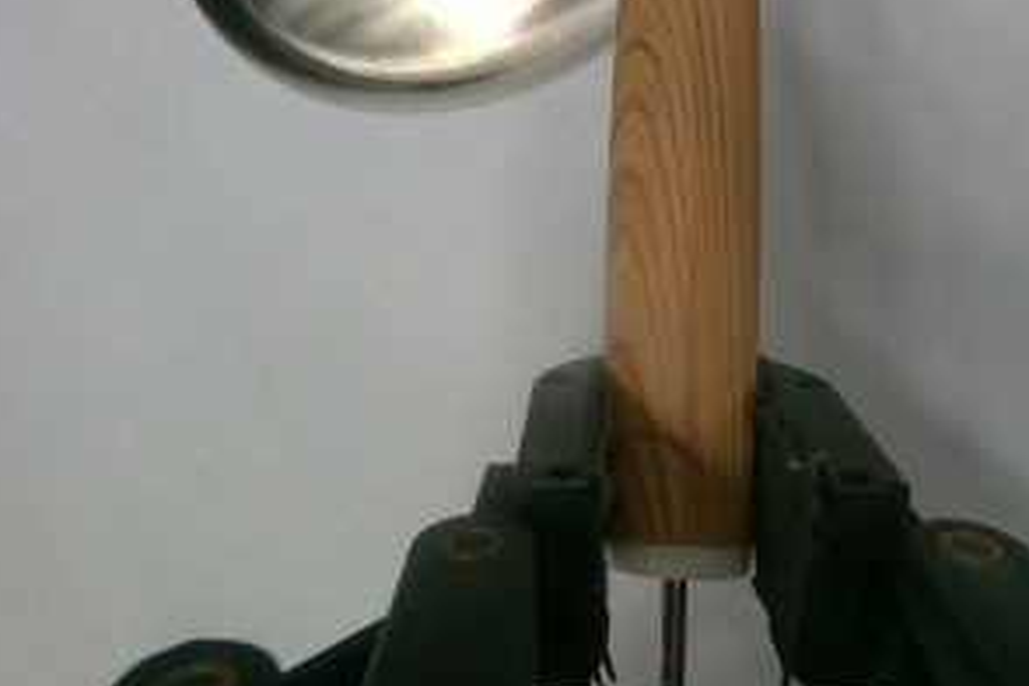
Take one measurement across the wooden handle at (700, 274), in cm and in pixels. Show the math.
Real size ≈ 2.1 cm
Endpoints: (607, 274), (757, 274)
Size in pixels = 757 - 607 = 150 px
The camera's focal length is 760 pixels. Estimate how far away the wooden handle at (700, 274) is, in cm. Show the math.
Distance from the camera = focal length × real size / size in pixels = 760 × 2.1 / 150 = 10.6 cm
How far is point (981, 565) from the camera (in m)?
0.069
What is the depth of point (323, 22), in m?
0.173
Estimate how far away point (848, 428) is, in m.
0.087
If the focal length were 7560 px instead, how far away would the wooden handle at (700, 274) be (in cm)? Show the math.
Distance from the camera = focal length × real size / size in pixels = 7560 × 2.1 / 150 = 105.8 cm
